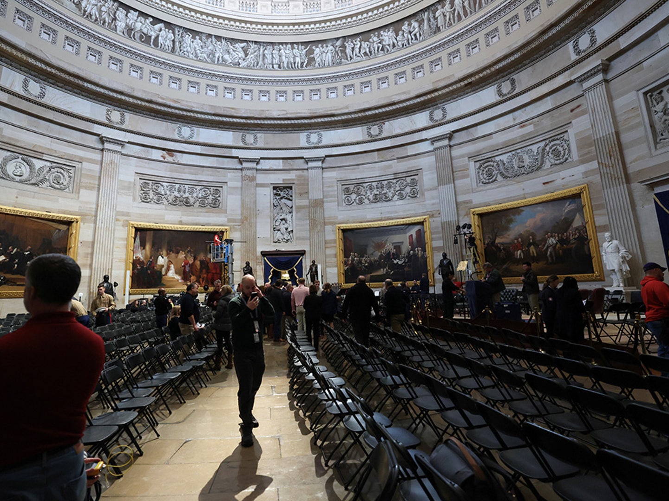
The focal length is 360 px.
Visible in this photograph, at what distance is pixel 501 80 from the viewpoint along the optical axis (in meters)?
15.9

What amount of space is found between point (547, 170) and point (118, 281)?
18.3 meters

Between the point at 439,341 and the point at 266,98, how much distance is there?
56.1ft

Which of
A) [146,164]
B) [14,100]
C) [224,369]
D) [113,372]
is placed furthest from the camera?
[146,164]

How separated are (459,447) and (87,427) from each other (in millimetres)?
3186

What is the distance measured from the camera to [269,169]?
19084 mm

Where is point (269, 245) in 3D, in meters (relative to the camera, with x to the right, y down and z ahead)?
(-3.44, -0.28, 18.37)

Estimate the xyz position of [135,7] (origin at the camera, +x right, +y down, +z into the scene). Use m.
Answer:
(-10.21, -12.47, 17.59)

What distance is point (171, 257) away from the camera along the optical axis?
1657 cm

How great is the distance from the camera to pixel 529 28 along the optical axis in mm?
15227

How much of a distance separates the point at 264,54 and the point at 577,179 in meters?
17.1

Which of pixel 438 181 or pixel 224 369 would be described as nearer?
pixel 224 369

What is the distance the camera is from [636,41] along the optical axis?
38.3ft

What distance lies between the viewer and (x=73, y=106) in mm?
15042

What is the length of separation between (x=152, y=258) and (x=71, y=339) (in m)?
16.6

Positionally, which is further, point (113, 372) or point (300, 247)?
point (300, 247)

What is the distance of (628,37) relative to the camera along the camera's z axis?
39.1ft

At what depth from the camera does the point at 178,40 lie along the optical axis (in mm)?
18813

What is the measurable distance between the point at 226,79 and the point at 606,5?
16668mm

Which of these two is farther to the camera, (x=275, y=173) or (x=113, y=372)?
(x=275, y=173)

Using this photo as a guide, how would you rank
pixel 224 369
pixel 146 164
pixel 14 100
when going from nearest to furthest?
pixel 224 369, pixel 14 100, pixel 146 164

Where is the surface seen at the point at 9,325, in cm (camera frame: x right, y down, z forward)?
(-731, 170, 754)

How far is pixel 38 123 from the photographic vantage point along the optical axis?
45.8 ft
